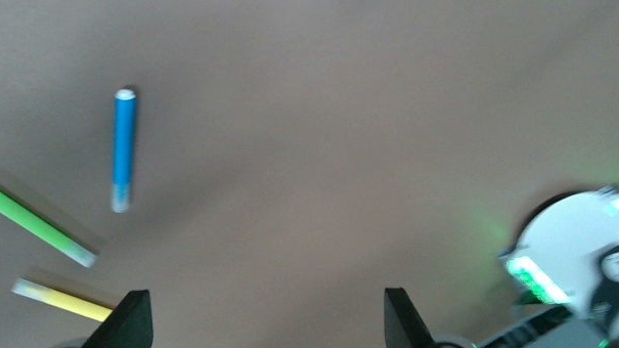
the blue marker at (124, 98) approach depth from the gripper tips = 0.205 m
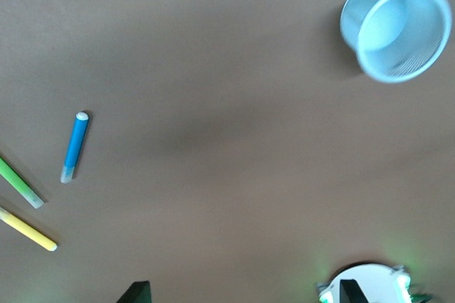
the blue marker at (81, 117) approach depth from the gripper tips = 0.297 m
